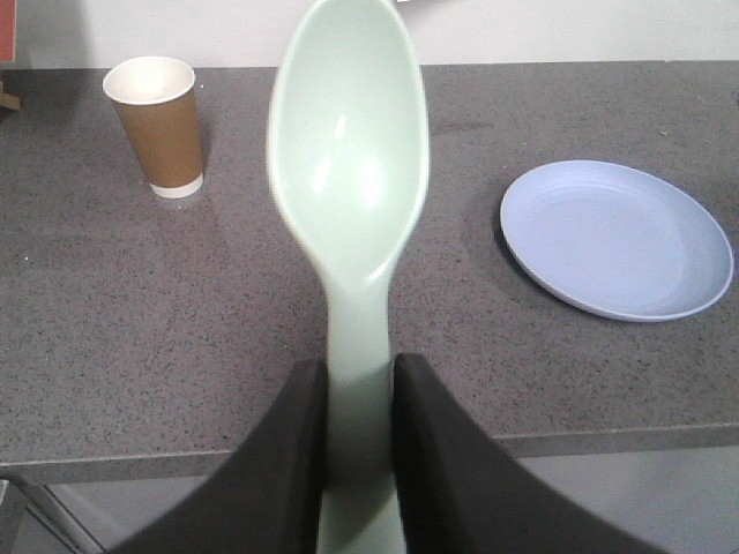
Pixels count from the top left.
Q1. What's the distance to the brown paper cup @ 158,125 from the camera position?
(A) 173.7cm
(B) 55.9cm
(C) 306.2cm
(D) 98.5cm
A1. B

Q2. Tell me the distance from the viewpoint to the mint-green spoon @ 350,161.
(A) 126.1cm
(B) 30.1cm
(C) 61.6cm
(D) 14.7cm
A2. D

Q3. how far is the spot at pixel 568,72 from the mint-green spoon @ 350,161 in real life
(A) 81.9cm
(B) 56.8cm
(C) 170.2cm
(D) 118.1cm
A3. A

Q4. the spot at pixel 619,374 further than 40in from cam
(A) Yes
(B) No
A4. B

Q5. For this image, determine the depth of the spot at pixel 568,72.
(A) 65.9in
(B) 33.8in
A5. B

